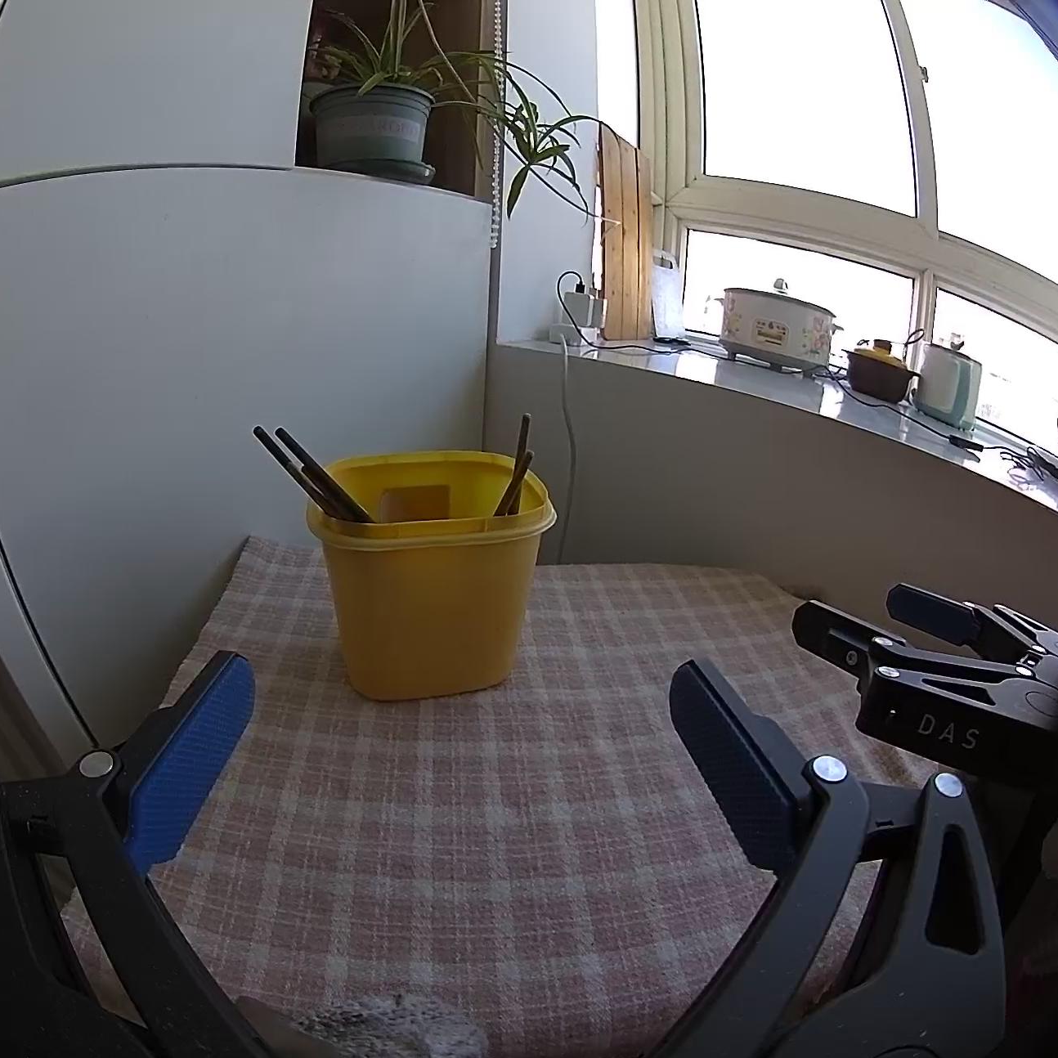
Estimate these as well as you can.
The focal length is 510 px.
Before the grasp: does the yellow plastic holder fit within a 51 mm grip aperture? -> No.
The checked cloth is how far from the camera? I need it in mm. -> 244 mm.
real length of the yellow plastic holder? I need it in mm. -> 171 mm.
